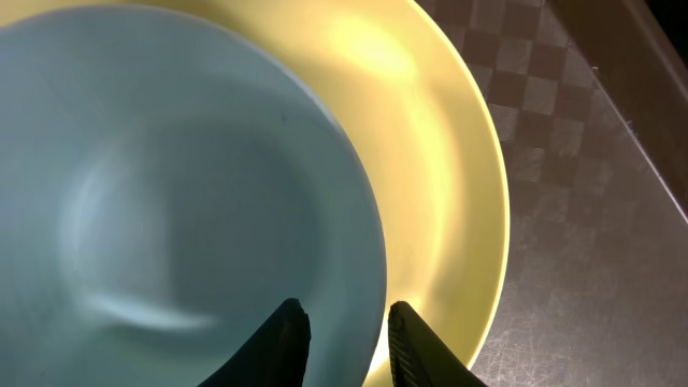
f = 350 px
Operator: Quick one: depth of the plate at 452,161 in cm? Round it. Write numbers in words.
Robot: Twelve centimetres
Operator: So how far away from us is the spot at pixel 56,239 in this picture in cm? Round it. Write numbers in words.
Robot: Eleven centimetres
Operator: Is the spot at pixel 299,321 less than 5 centimetres out from the lens? Yes or no?
Robot: No
Operator: What's the depth of the spot at pixel 162,246 in this frame in cm? Round it. Write numbers in words.
Robot: Twelve centimetres
Operator: What's the depth of the spot at pixel 234,169 in this frame in cm? Round it. Write numbers in words.
Robot: Twelve centimetres
Operator: What is the depth value of the spot at pixel 247,301 in cm? Round it. Write numbers in words.
Robot: Twelve centimetres
Operator: Compute the norm of the vector from the spot at pixel 299,321 to the spot at pixel 315,247. (in cm) Round it. Write numbers in words.
Robot: Four centimetres
